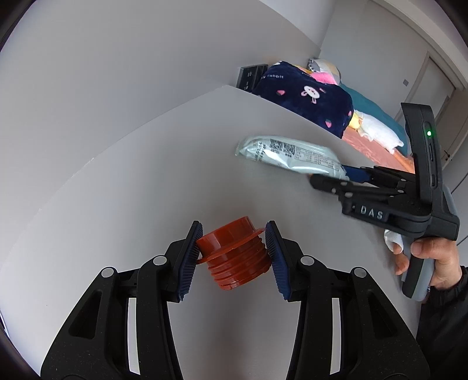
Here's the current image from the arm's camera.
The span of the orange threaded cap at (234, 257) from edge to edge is three centimetres.
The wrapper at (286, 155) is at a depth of eighteen centimetres.
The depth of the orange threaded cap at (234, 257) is nine centimetres.
